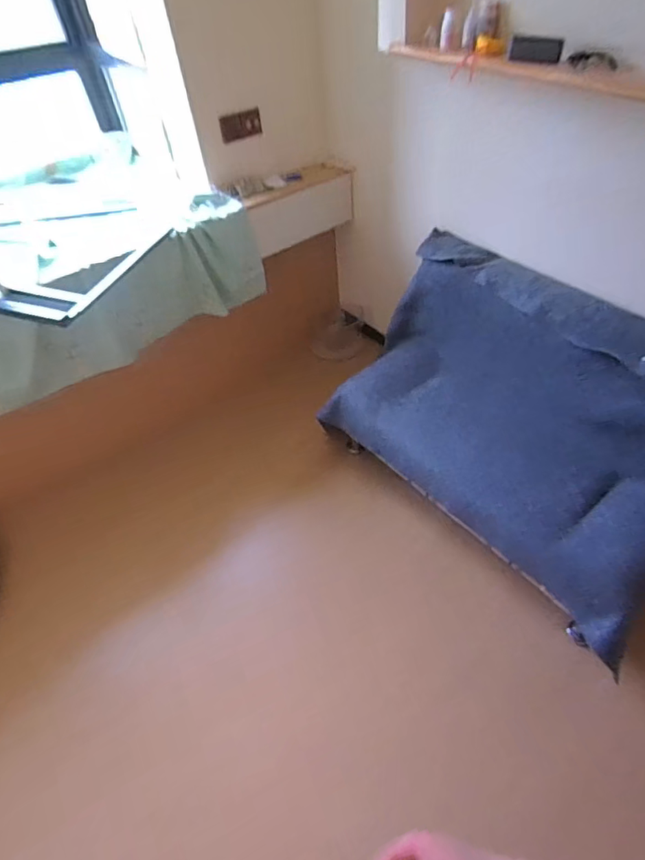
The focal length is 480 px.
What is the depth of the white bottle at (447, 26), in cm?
130.5
